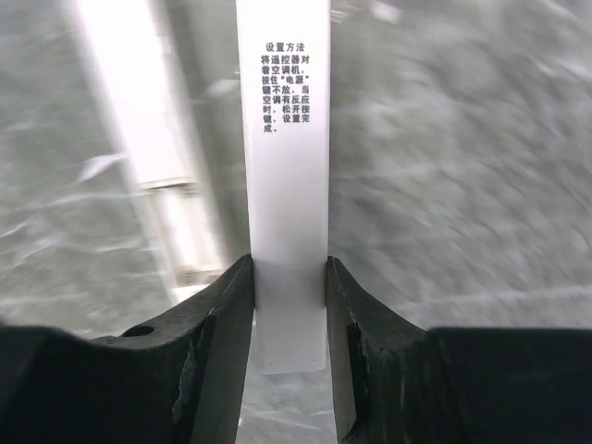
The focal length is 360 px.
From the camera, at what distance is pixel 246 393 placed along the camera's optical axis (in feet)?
0.740

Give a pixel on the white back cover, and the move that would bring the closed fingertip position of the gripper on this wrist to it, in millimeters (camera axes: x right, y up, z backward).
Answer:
[285, 139], offset (-1, 46, 26)

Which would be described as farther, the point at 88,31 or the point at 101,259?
the point at 101,259

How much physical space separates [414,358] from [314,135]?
97 millimetres

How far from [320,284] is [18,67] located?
0.506ft

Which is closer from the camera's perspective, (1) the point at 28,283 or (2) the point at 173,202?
(2) the point at 173,202

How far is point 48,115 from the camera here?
0.519 feet

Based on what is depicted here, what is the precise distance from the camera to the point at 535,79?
0.146 meters

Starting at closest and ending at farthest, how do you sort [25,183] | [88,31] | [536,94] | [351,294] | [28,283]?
[351,294] < [88,31] < [536,94] < [25,183] < [28,283]

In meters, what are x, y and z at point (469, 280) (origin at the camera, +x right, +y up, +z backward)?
(0.086, -0.031, -0.187)

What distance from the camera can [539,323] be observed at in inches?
7.74

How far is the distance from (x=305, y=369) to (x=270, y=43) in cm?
12.6

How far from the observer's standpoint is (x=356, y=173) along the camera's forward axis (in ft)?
0.541

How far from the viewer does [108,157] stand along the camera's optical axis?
6.51 inches

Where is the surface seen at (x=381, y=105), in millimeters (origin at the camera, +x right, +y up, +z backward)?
(33, 48, -152)

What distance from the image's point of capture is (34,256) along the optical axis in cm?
18.9

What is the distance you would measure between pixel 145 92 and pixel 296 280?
0.295 ft

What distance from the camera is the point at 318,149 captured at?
0.125m
